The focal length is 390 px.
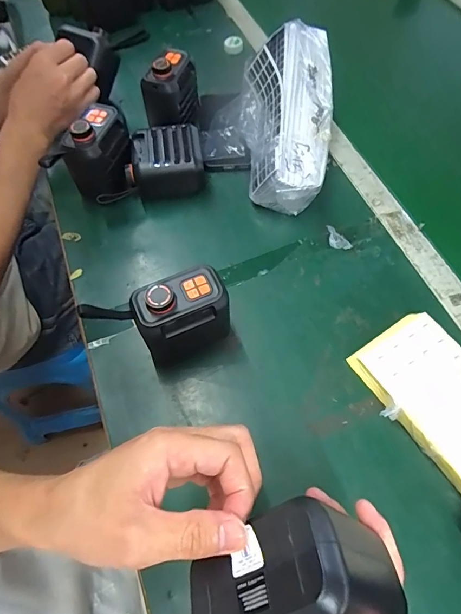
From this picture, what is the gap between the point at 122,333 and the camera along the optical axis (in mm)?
440

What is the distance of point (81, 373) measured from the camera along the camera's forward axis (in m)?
0.841

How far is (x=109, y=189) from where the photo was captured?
47.9 centimetres

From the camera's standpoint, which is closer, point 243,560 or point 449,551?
point 243,560

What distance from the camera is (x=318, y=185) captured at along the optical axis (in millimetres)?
476

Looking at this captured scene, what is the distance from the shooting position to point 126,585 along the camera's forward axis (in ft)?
1.419

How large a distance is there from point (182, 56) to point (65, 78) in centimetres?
16.0

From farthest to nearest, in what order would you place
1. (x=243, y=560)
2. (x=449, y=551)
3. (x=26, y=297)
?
(x=26, y=297), (x=449, y=551), (x=243, y=560)

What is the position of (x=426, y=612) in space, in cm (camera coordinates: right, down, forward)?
(15.3, 23.7, 30.7)

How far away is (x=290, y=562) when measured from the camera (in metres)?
0.187

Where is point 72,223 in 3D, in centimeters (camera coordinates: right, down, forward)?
(-20.2, -10.8, 49.7)

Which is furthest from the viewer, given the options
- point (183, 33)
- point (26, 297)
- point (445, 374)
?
point (183, 33)

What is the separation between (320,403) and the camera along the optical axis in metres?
0.405

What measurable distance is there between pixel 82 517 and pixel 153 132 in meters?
0.452

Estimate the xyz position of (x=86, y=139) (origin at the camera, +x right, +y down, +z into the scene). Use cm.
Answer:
(-16.5, -19.3, 44.6)

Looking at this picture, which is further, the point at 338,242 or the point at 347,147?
the point at 347,147

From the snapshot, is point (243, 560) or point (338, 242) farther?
point (338, 242)

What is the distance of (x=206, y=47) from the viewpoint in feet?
2.270

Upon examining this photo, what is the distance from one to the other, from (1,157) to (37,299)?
0.250m

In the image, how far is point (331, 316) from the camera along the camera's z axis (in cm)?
44.5

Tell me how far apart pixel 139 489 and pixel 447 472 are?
29.0 centimetres

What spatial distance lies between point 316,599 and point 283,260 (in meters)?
0.360

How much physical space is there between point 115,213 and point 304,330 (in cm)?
27.9
